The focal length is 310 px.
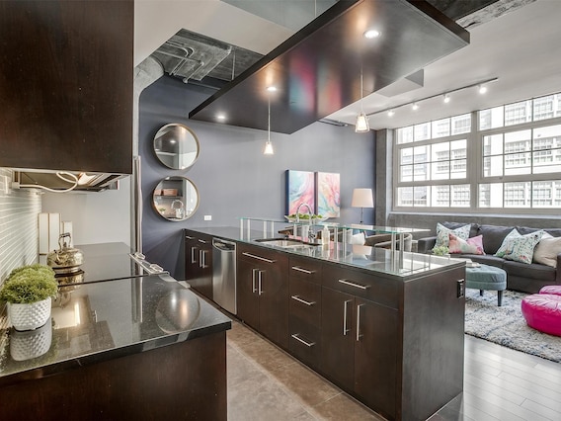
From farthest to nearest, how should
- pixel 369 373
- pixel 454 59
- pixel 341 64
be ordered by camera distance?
pixel 454 59 > pixel 341 64 > pixel 369 373

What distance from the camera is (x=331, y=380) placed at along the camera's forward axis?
7.64ft

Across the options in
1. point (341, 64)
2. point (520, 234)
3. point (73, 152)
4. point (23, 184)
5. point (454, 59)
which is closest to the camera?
point (73, 152)

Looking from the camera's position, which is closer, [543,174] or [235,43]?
[235,43]

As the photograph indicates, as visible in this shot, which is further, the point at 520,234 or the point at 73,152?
the point at 520,234

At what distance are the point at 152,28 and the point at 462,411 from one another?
371cm

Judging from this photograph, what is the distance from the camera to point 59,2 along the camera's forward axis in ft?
2.64

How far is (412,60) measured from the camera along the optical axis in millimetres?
2944

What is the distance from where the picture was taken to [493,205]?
20.0ft

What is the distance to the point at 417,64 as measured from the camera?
9.92 feet

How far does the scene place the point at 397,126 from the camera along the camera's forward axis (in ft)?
24.6

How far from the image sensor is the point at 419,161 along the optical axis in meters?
7.35

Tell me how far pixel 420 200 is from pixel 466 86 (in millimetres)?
3052

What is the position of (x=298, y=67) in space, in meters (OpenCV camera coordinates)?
(0.18, -1.39, 3.06)

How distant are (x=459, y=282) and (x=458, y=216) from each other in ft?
15.8

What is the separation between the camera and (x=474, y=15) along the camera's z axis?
9.18 ft

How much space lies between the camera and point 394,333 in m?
1.82

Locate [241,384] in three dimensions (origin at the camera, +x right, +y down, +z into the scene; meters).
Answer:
(-0.29, 1.31, 2.36)

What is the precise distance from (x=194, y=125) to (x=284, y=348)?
3.65 metres

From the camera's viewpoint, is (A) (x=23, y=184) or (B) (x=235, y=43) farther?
(B) (x=235, y=43)

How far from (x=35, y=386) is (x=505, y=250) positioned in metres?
5.97

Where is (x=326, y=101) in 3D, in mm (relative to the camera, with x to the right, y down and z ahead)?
(614, -1453, 4171)

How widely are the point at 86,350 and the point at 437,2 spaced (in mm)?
3515
